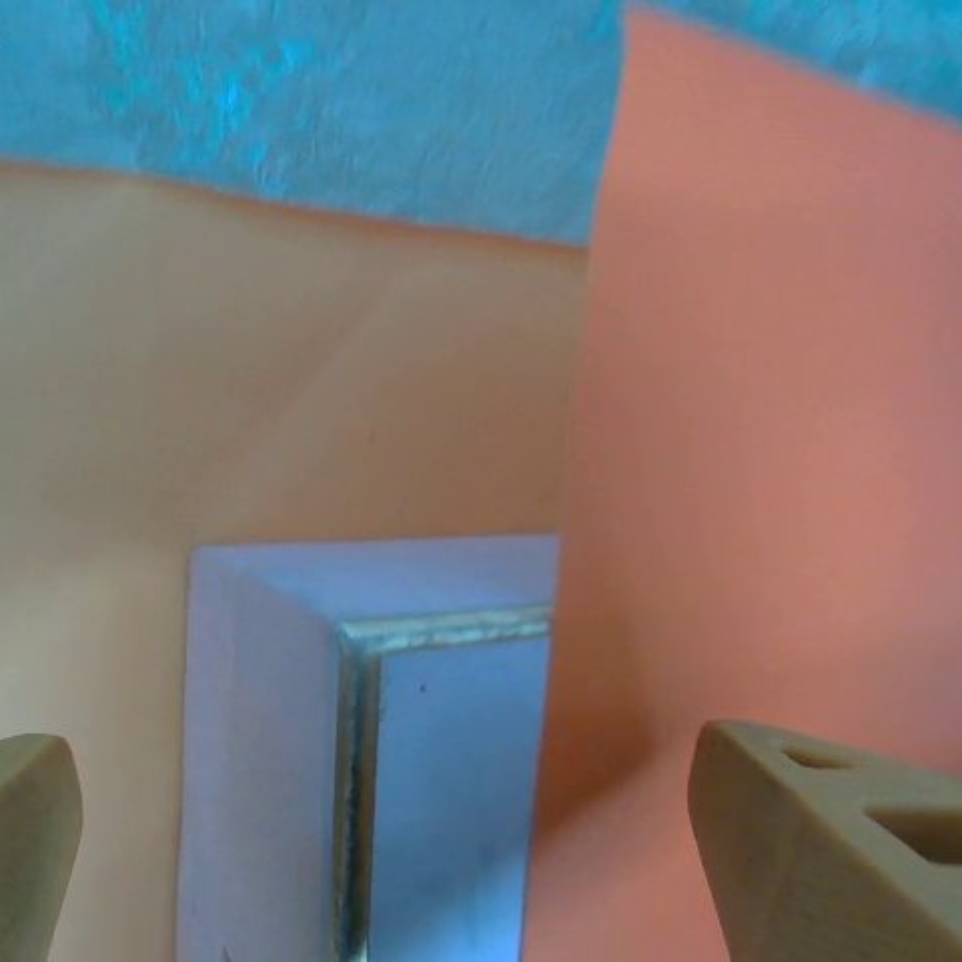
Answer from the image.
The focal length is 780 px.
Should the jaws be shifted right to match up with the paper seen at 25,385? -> no
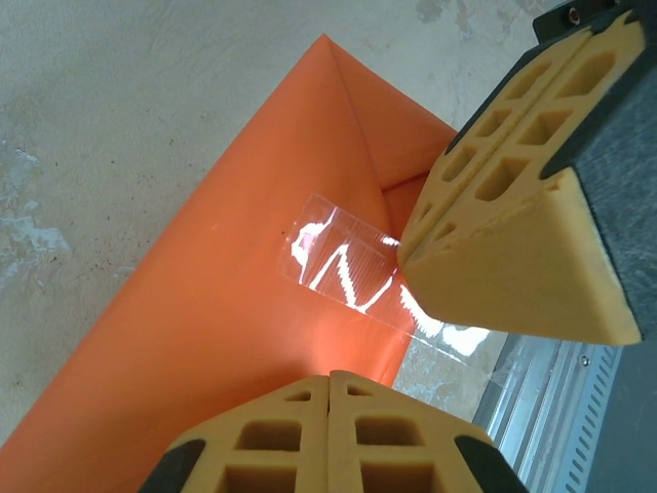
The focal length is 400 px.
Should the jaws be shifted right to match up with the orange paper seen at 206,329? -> no
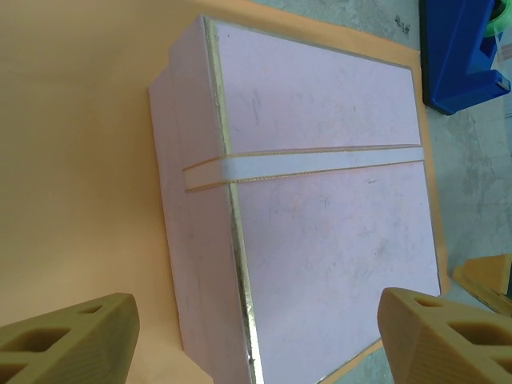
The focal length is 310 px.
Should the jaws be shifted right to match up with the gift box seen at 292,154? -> yes
